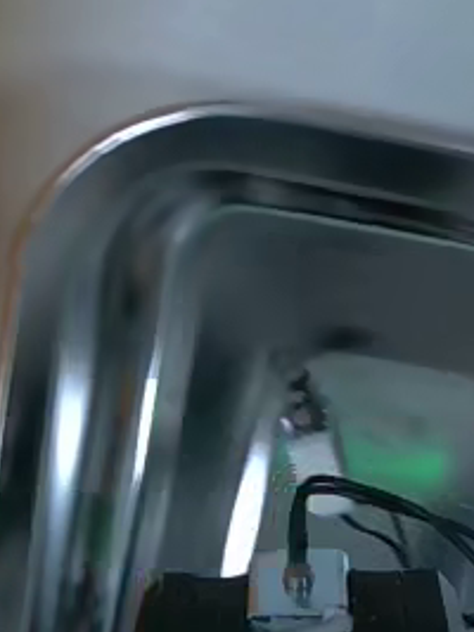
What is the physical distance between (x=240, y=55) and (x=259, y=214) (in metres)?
0.034

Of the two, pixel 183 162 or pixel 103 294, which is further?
pixel 103 294

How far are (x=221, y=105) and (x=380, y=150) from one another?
0.028 m

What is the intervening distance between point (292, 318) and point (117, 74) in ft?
0.211

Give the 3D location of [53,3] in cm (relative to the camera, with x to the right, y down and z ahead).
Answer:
(-3.6, -6.1, 17.8)

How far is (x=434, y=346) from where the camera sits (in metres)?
0.207

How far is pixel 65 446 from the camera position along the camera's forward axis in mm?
207

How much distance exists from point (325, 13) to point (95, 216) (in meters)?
0.059

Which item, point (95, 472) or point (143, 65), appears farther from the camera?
point (95, 472)

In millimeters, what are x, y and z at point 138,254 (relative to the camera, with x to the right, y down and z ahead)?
(-20, -13, 197)

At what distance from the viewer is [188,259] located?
20.0cm

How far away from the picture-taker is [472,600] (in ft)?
0.782

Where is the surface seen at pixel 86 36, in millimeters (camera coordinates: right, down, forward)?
(-30, -55, 181)

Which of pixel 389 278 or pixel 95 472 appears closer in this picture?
pixel 389 278

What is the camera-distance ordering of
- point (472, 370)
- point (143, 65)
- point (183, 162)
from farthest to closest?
1. point (472, 370)
2. point (143, 65)
3. point (183, 162)

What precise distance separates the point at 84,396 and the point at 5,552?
3.4 centimetres

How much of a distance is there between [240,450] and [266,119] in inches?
3.62

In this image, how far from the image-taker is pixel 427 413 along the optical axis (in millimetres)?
215

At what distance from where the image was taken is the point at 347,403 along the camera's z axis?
215mm

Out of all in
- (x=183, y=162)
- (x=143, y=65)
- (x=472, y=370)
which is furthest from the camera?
(x=472, y=370)

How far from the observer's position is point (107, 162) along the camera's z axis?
159 millimetres

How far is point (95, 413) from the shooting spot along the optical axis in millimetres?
214

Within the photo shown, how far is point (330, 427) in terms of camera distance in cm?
21.7
